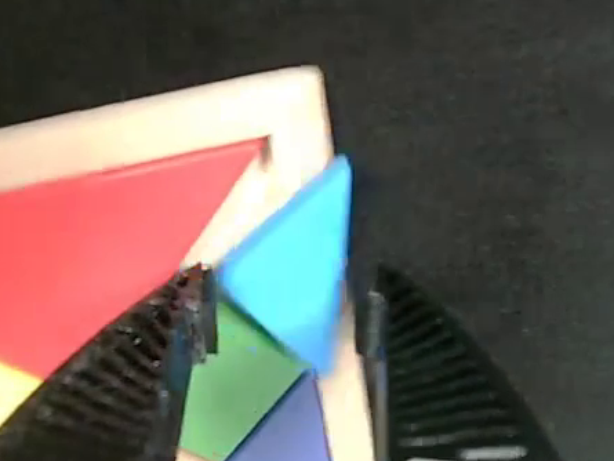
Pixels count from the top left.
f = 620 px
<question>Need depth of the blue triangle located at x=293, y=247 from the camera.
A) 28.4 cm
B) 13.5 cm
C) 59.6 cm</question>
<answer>B</answer>
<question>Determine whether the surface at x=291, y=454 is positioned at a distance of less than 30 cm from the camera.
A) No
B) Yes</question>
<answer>B</answer>
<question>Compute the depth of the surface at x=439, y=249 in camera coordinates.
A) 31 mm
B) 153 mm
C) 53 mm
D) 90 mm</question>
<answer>B</answer>
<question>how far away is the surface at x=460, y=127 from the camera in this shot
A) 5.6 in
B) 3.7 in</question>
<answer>A</answer>
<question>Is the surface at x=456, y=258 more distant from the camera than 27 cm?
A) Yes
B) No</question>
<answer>B</answer>
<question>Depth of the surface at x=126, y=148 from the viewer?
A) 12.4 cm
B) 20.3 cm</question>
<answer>A</answer>
